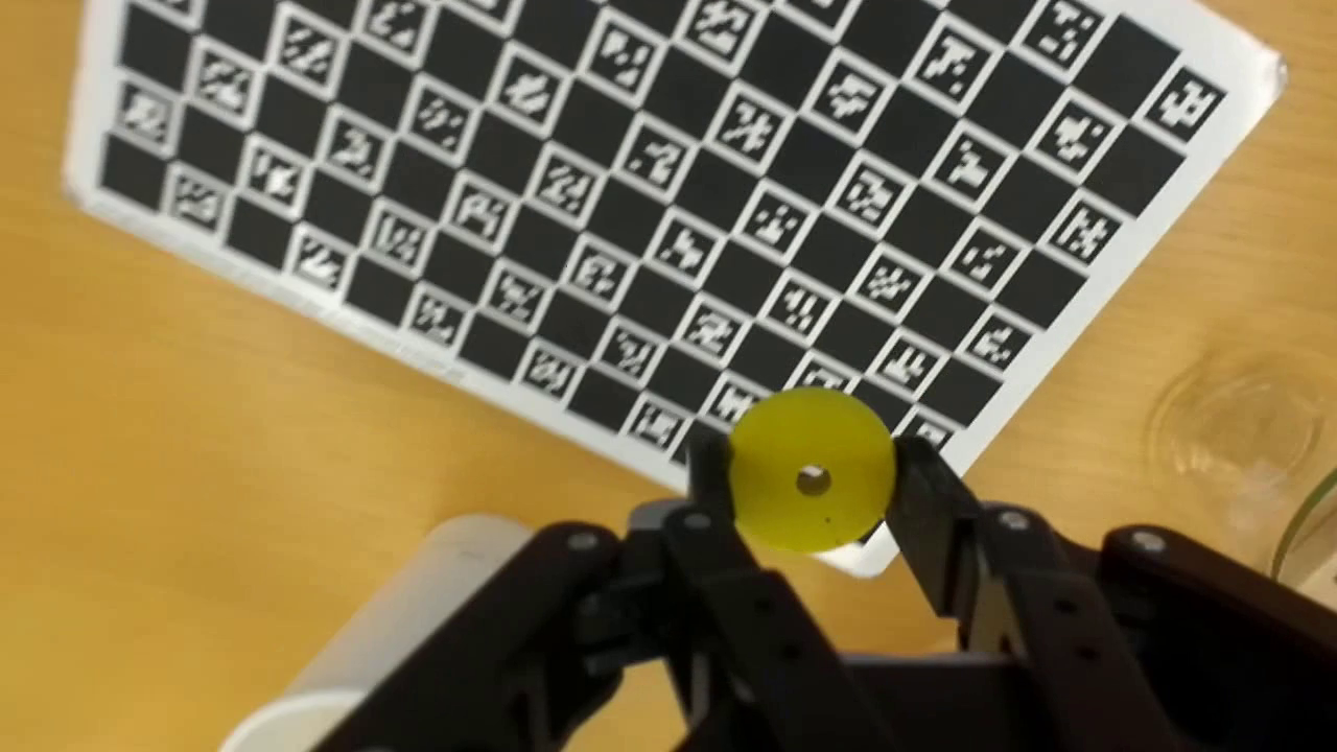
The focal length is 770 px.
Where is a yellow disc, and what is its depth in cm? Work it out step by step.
Position in the image: (810, 440)
Endpoints: (812, 389), (812, 551)
Size in the image = 551 − 389 = 162 px
Actual size ≈ 3.6 cm
Distance = focal length × actual size ÷ size in the image = 770 × 3.6 ÷ 162 = 17.1 cm
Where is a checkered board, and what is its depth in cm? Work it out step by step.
Position in the image: (652, 210)
Endpoints: (156, 243), (1153, 243)
Size in the image = 1153 − 156 = 997 px
Actual size ≈ 30.9 cm
Distance = focal length × actual size ÷ size in the image = 770 × 30.9 ÷ 997 = 23.9 cm
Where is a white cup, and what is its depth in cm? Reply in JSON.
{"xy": [471, 544], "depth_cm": 26.4}
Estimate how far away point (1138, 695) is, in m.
0.080
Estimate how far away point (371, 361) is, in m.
0.264
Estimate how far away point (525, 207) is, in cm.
23.4
